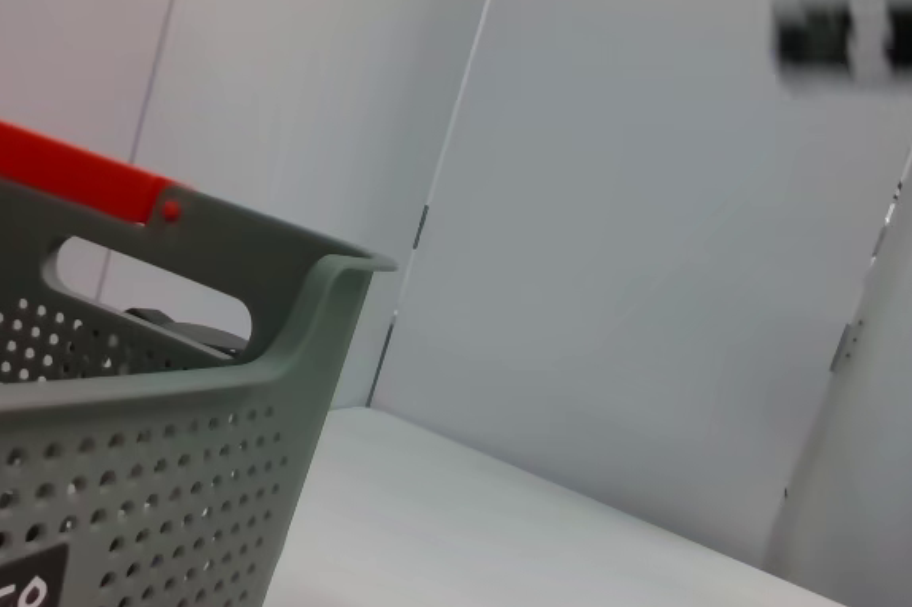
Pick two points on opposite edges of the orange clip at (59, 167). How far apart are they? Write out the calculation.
True size ≈ 2.4 cm
Opposite edges: (51, 193), (68, 144)
Apparent size = √((68 − 51)² + (193 − 144)²) = 52 px
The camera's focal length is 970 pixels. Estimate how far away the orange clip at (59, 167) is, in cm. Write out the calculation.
Distance = focal length × true size / apparent size = 970 × 2.4 / 52 = 44.8 cm
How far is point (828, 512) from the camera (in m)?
0.836
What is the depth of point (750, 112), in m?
0.845
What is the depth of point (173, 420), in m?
0.263
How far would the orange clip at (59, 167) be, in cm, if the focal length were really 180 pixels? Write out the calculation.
Distance = focal length × true size / apparent size = 180 × 2.4 / 52 = 8.3 cm
